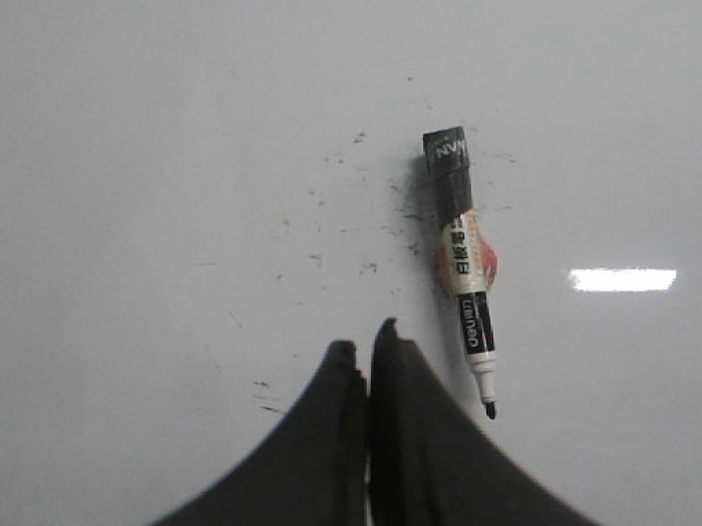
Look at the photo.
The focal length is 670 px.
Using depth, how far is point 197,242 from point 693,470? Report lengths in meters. 0.273 m
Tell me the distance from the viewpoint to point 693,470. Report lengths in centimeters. 33.0 cm
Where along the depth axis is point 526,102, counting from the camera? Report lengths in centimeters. 34.7 cm
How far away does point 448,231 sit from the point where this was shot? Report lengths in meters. 0.320 m
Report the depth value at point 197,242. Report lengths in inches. 14.0 in
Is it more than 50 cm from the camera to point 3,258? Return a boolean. false
